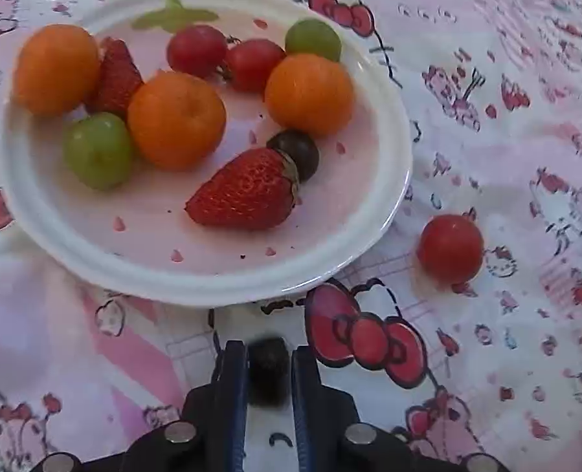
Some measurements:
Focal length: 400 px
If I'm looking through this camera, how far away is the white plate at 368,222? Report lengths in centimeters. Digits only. 16.5
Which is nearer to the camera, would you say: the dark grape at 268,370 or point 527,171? dark grape at 268,370
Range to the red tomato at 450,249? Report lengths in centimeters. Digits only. 16.6
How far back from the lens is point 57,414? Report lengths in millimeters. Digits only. 116
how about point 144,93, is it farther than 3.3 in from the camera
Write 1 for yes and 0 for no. 1
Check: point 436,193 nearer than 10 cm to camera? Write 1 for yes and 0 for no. 0
